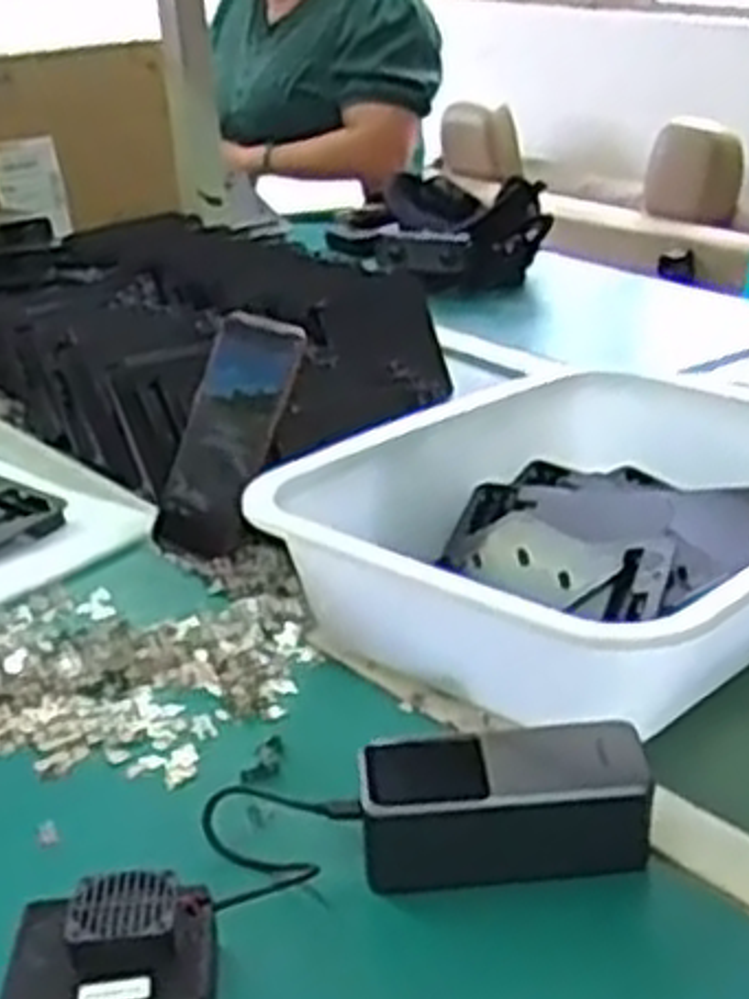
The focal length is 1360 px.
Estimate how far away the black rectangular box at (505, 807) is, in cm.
61.2
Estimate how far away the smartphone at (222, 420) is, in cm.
89.1
